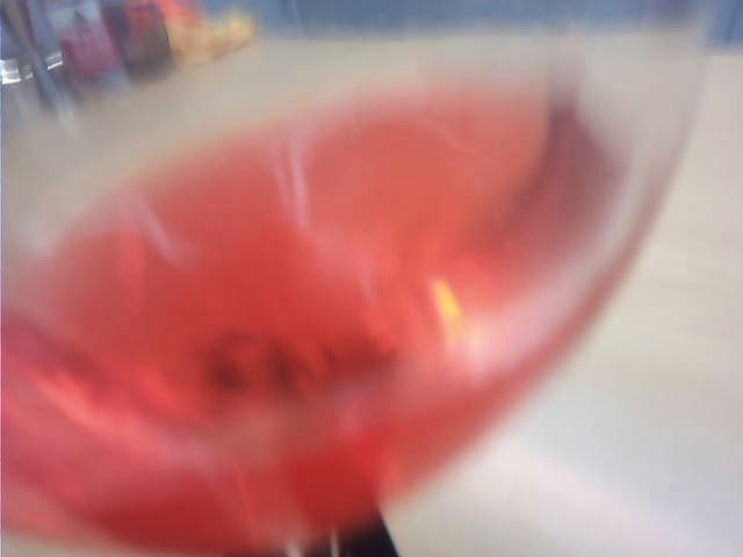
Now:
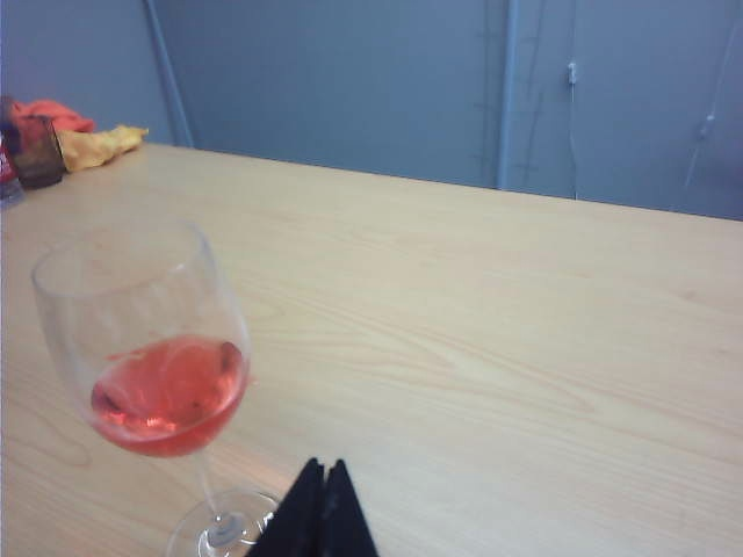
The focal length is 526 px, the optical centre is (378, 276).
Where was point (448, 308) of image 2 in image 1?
out of view
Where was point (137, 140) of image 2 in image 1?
[248, 35]
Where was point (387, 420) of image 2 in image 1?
[693, 403]
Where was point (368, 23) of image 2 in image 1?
out of view
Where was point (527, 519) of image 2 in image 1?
out of view
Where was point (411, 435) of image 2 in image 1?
out of view
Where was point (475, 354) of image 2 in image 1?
out of view
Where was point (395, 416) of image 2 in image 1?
[710, 394]
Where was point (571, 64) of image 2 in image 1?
out of view
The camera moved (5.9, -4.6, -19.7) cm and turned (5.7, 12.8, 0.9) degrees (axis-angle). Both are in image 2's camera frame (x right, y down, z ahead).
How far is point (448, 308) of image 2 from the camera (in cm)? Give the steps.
Match in image 1: out of view, so can't triangulate
Depth by eye ≈ 50.8 cm
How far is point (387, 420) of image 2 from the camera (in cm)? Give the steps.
Match in image 1: (693, 403)
Lens distortion: small
Corrected for the turn = (693, 403) rotated by (-5.7, -12.8, -0.9) degrees = (558, 441)
Parallax in x = 558 − 387 = 171 px
Pixels from centre = 558 − 378 = 180 px
Depth = (focal length × move right − pixels from centre × move ahead) / parallax = (526 × 5.9 − 180 × (-19.7)) / 171 = (3103.4 − (-3546)) / 171 = 6649.4 / 171 = 38.9 cm
